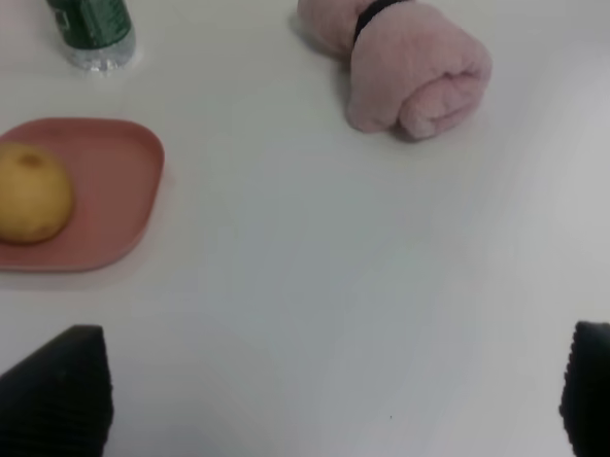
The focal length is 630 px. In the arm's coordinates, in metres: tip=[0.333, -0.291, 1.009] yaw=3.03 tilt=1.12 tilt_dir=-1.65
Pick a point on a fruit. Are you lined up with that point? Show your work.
Fruit: at (31, 191)
Where the gripper would land if it went straight down: below the picture
Gap right in the picture: about -0.197 m
Gap up in the picture: about 0.226 m
Picture right, in the arm's axes = (cos(yaw), sin(yaw)) = (cos(3.03), sin(3.03)) = (-0.994, 0.111)
Picture up, in the arm's axes = (-sin(yaw), cos(yaw)) = (-0.111, -0.994)
Move = gap right * picture right + gap up * picture up = -0.197 * (-0.994, 0.111) + 0.226 * (-0.111, -0.994) = (0.171, -0.247) m
Target = tip + move = (0.333, -0.291) + (0.171, -0.247) = (0.504, -0.538) m
Distance to move = sqrt(0.171^2 + (-0.247)^2) = 0.300 m
Lined up (within 0.02 m)? 0.300 >= 0.02, so no
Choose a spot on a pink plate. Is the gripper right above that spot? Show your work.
Pink plate: at (113, 184)
Where the gripper would land if it went straight down: below the picture
Gap right in the picture: about -0.167 m
Gap up in the picture: about 0.273 m
Picture right, in the arm's axes = (cos(yaw), sin(yaw)) = (cos(3.03), sin(3.03)) = (-0.994, 0.111)
Picture up, in the arm's axes = (-sin(yaw), cos(yaw)) = (-0.111, -0.994)
Move = gap right * picture right + gap up * picture up = -0.167 * (-0.994, 0.111) + 0.273 * (-0.111, -0.994) = (0.136, -0.290) m
Target = tip + move = (0.333, -0.291) + (0.136, -0.290) = (0.469, -0.581) m
Distance to move = sqrt(0.136^2 + (-0.290)^2) = 0.320 m
Lined up (within 0.02 m)? 0.320 >= 0.02, so no
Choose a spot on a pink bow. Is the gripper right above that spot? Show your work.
Pink bow: at (402, 55)
Where the gripper would land if it went straight down: below the picture
Gap right in the picture: about 0.051 m
Gap up in the picture: about 0.336 m
Picture right, in the arm's axes = (cos(yaw), sin(yaw)) = (cos(3.03), sin(3.03)) = (-0.994, 0.111)
Picture up, in the arm's axes = (-sin(yaw), cos(yaw)) = (-0.111, -0.994)
Move = gap right * picture right + gap up * picture up = 0.051 * (-0.994, 0.111) + 0.336 * (-0.111, -0.994) = (-0.088, -0.328) m
Target = tip + move = (0.333, -0.291) + (-0.088, -0.328) = (0.245, -0.619) m
Distance to move = sqrt((-0.088)^2 + (-0.328)^2) = 0.340 m
Lined up (within 0.02 m)? 0.340 >= 0.02, so no
